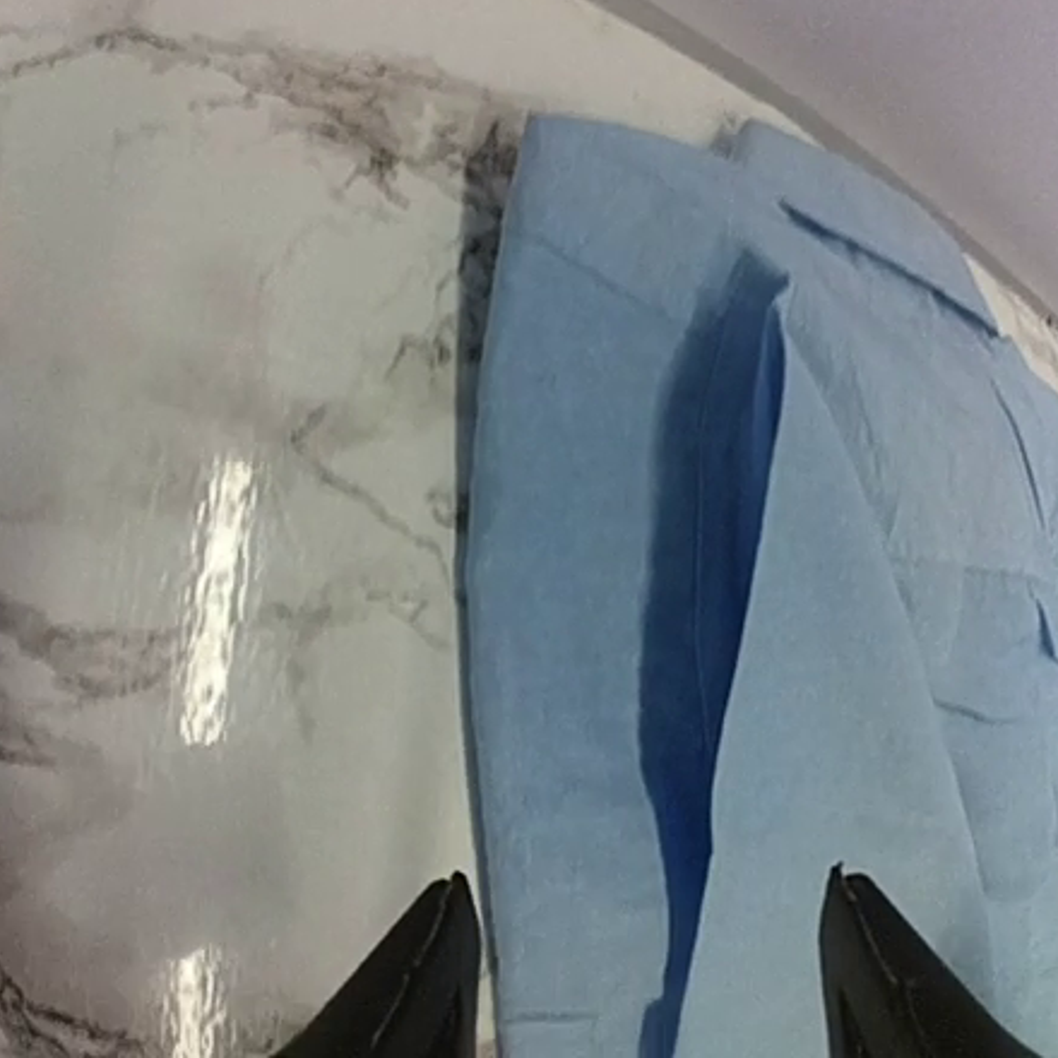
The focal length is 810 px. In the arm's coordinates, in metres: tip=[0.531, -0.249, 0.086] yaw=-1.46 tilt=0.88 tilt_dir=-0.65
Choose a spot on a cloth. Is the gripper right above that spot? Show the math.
Cloth: at (811, 583)
Spot straight below the gripper: (409, 809)
Offset right in the picture: about 0.084 m
Offset up in the picture: about 0.047 m
Picture right, in the arm's axes = (cos(yaw), sin(yaw)) = (cos(-1.46), sin(-1.46)) = (0.111, -0.994)
Picture up, in the arm's axes = (-sin(yaw), cos(yaw)) = (0.994, 0.111)
Move = offset right * picture right + offset up * picture up = 0.084 * (0.111, -0.994) + 0.047 * (0.994, 0.111) = (0.056, -0.078) m
Target = tip + move = (0.531, -0.249) + (0.056, -0.078) = (0.587, -0.327) m
Length of the move = sqrt(0.056^2 + (-0.078)^2) = 0.096 m
Lined up (within 0.02 m)? 0.096 >= 0.02, so no
